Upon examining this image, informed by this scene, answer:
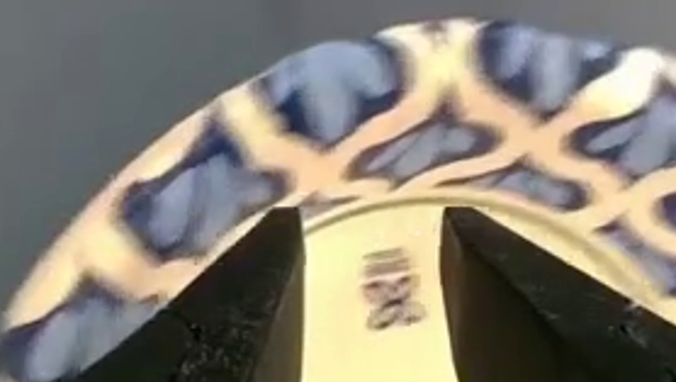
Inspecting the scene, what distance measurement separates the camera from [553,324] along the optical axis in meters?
0.07

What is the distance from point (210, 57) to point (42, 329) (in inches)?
2.96

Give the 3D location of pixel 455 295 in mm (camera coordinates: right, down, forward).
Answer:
(15, 13, 101)

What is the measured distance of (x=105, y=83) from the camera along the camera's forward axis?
17.4cm

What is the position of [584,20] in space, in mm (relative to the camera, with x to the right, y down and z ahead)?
(70, -48, 223)

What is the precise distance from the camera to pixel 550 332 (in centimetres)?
7.3

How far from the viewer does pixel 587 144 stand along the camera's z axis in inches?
5.89

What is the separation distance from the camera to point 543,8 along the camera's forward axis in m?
0.22

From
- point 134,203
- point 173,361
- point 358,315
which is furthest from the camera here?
point 358,315

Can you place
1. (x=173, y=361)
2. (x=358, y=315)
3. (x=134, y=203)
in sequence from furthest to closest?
(x=358, y=315), (x=134, y=203), (x=173, y=361)

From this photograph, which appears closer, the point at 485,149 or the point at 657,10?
the point at 485,149

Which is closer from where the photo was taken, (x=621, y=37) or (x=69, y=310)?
(x=69, y=310)

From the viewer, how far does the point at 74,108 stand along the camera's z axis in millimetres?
172

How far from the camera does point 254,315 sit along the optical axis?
7.4 cm

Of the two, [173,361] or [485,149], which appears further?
[485,149]

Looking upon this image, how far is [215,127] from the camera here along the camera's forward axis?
5.26 inches

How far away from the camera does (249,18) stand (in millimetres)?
185

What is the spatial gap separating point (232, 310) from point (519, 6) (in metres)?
0.16

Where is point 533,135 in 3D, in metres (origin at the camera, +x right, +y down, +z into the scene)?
(0.036, -0.011, 0.148)

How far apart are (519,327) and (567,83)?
3.09 inches

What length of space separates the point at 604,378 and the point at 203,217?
0.275 ft

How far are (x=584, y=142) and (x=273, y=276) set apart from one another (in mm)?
87

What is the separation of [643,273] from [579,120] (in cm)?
3.1
